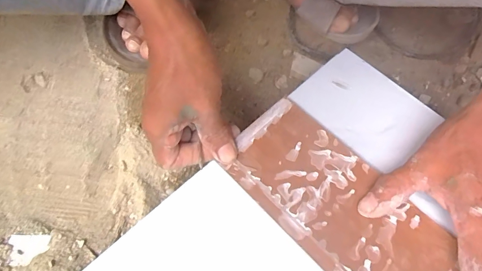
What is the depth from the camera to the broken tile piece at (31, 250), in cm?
34.2
